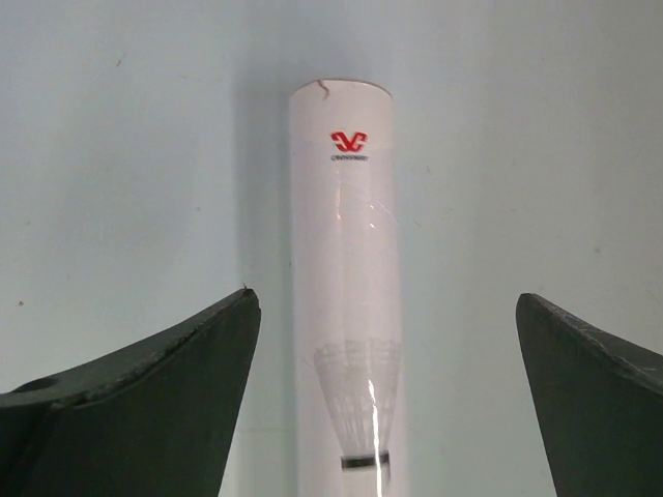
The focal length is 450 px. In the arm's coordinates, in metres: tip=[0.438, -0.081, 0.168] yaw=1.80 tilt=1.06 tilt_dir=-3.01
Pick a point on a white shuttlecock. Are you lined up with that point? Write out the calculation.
White shuttlecock: at (356, 364)
Going straight down, the gripper lands at: (355, 311)
Gap right in the image ≈ 0.001 m
Gap up in the image ≈ -0.028 m
Image right, in the arm's axes = (cos(yaw), sin(yaw)) = (cos(1.80), sin(1.80)) = (-0.227, 0.974)
Image up, in the arm's axes = (-sin(yaw), cos(yaw)) = (-0.974, -0.227)
Move = gap right * image right + gap up * image up = 0.001 * (-0.227, 0.974) + (-0.028) * (-0.974, -0.227) = (0.027, 0.007) m
Goal = tip + move = (0.438, -0.081) + (0.027, 0.007) = (0.465, -0.074) m
Length of the move = sqrt(0.027^2 + 0.007^2) = 0.028 m
Lined up (within 0.02 m)? 0.028 >= 0.02, so no
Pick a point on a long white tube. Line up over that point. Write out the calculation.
Long white tube: at (344, 223)
Going straight down, the gripper lands at: (355, 311)
Gap right in the image ≈ -0.007 m
Gap up in the image ≈ 0.048 m
Image right, in the arm's axes = (cos(yaw), sin(yaw)) = (cos(1.80), sin(1.80)) = (-0.227, 0.974)
Image up, in the arm's axes = (-sin(yaw), cos(yaw)) = (-0.974, -0.227)
Move = gap right * image right + gap up * image up = -0.007 * (-0.227, 0.974) + 0.048 * (-0.974, -0.227) = (-0.045, -0.018) m
Goal = tip + move = (0.438, -0.081) + (-0.045, -0.018) = (0.393, -0.099) m
Length of the move = sqrt((-0.045)^2 + (-0.018)^2) = 0.048 m
Lined up already (within 0.02 m)? 0.048 >= 0.02, so no
